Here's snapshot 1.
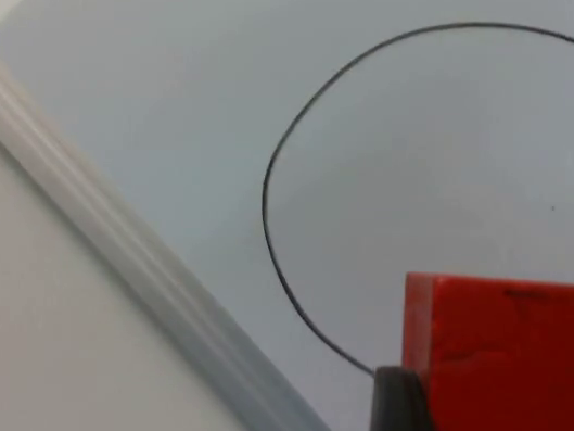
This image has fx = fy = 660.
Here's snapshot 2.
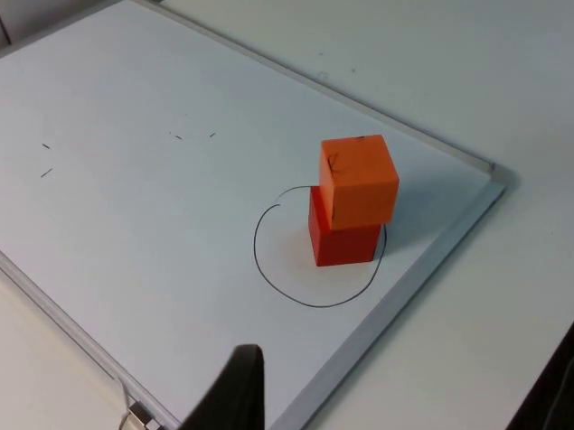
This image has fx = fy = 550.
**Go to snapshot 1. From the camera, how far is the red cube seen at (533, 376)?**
9.7 centimeters from the camera.

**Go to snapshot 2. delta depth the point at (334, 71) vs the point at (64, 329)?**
Estimated 24.7 centimeters.

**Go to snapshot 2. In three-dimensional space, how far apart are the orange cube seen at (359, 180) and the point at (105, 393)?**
About 24.5 centimeters.

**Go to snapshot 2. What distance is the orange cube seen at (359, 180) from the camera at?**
41.3 centimeters or so.

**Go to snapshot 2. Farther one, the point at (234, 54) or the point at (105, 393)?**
The farther one is the point at (234, 54).

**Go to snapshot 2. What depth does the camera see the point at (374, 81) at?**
Looks like 67.5 centimeters.

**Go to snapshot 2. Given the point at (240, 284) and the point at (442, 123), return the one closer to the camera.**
It looks like the point at (240, 284) is nearer.

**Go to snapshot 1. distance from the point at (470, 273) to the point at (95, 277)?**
The distance is about 11.6 centimeters.

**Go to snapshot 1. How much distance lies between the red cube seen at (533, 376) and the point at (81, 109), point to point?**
About 16.7 centimeters, straight-line.

